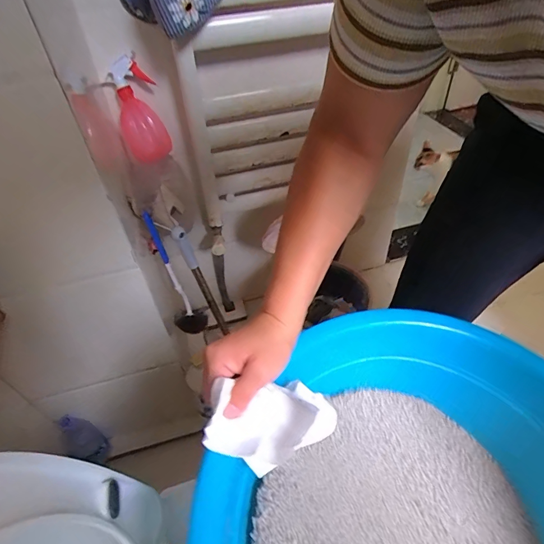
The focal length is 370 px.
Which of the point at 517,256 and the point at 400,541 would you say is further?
the point at 517,256

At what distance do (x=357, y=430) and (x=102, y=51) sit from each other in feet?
2.64

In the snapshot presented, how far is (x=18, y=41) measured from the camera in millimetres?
327

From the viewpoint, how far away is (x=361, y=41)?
0.887ft

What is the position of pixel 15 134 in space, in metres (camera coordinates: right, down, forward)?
(-0.310, -0.166, 0.451)

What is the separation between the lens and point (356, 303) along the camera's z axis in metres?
0.97

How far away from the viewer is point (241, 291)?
125.4 centimetres

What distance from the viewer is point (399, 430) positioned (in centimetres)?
48.9

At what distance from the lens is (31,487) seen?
1.083 feet

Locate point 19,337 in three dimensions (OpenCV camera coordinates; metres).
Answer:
(-0.439, 0.114, 0.648)

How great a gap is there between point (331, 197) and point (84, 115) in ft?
1.72

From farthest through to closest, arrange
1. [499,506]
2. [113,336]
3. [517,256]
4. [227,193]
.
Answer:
[227,193] > [113,336] > [517,256] > [499,506]

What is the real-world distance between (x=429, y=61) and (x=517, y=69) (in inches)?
2.45

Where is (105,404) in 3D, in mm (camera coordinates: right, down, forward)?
(-388, 307, 867)

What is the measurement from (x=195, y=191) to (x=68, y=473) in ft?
2.35

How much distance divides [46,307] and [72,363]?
0.17 metres

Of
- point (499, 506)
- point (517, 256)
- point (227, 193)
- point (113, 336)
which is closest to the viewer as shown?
point (499, 506)

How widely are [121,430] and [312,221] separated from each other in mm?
821

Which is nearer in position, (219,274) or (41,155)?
(41,155)

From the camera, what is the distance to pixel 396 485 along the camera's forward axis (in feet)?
1.44

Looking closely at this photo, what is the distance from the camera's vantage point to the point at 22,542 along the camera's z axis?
10.74 inches

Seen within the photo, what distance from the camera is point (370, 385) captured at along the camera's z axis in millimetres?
519

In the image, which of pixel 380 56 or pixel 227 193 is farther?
pixel 227 193
